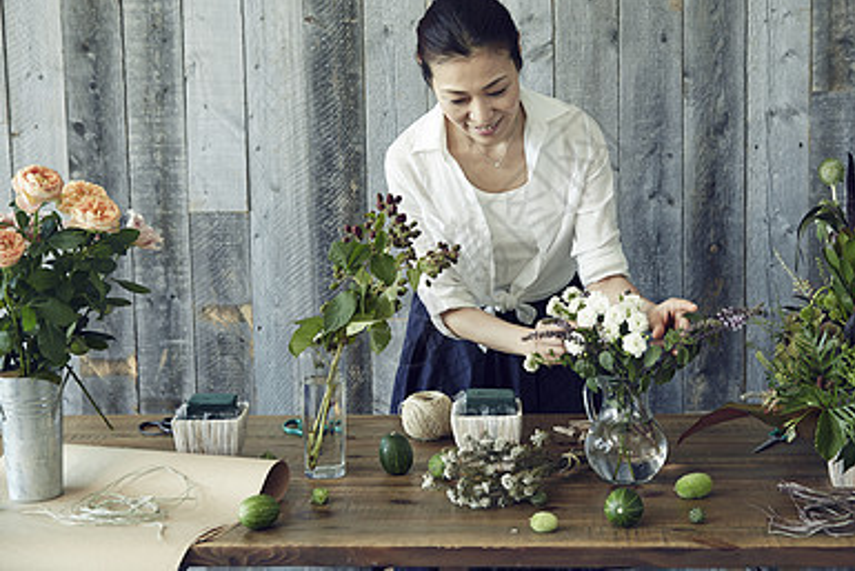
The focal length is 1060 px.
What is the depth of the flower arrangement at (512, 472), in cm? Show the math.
Edges: (421, 483), (585, 460)
True size ≈ 25.7 cm
Apparent size = sqrt((585 - 421)^2 + (483 - 460)^2) = 166 px
Depth = focal length * true size / apparent size = 1060 * 25.7 / 166 = 164.1 cm
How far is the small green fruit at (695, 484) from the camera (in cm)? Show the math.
Edges: (673, 486), (713, 486)
True size ≈ 6.0 cm
Apparent size = 713 - 673 = 40 px
Depth = focal length * true size / apparent size = 1060 * 6.0 / 40 = 159.0 cm
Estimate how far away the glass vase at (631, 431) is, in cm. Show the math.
Edges: (622, 380), (622, 486)
True size ≈ 16.5 cm
Apparent size = 486 - 380 = 106 px
Depth = focal length * true size / apparent size = 1060 * 16.5 / 106 = 165.0 cm
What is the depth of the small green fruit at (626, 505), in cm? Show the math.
Edges: (603, 507), (644, 507)
True size ≈ 5.9 cm
Apparent size = 644 - 603 = 41 px
Depth = focal length * true size / apparent size = 1060 * 5.9 / 41 = 152.5 cm
